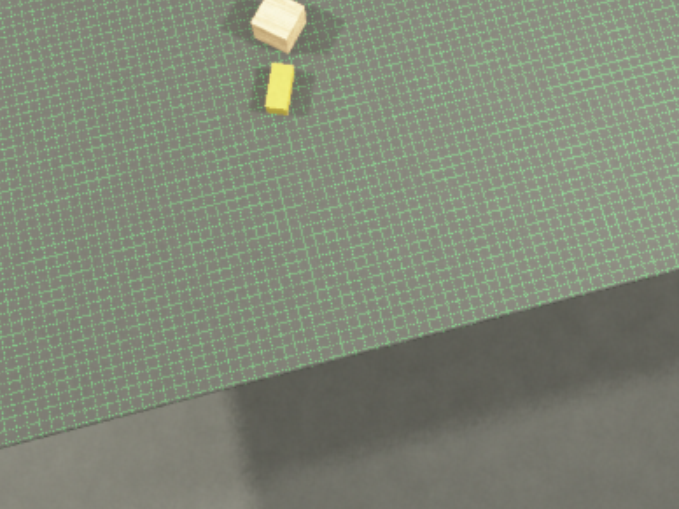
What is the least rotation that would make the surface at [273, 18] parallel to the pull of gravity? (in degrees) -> 90
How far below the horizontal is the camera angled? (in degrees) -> 81
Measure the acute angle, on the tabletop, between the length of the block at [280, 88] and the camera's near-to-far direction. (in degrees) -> 9
